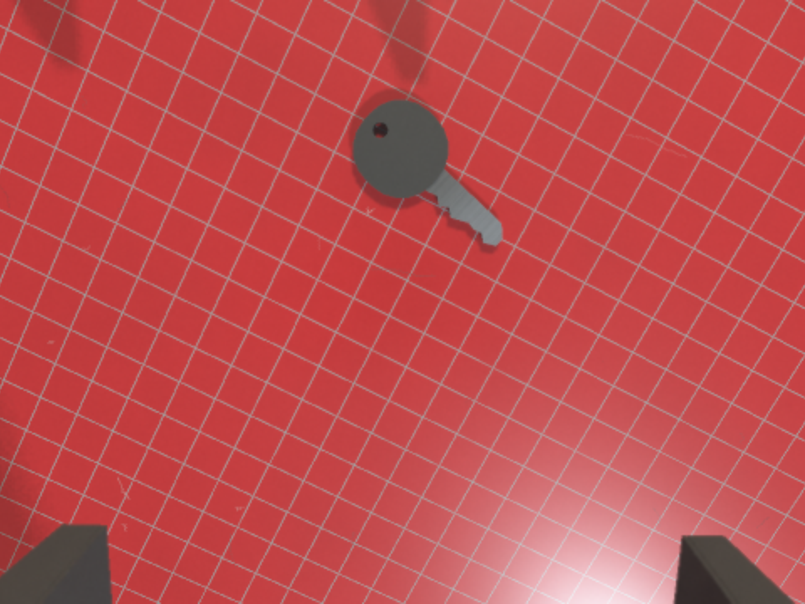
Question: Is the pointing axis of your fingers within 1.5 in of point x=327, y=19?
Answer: no

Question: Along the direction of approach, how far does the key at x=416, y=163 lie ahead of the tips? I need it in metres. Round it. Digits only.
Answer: 0.10

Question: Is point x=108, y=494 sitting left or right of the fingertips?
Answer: left

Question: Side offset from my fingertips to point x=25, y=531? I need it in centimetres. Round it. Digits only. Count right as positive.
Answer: -11

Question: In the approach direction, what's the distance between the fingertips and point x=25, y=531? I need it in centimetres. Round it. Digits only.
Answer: 10

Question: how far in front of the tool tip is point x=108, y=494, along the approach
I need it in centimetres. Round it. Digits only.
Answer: 10

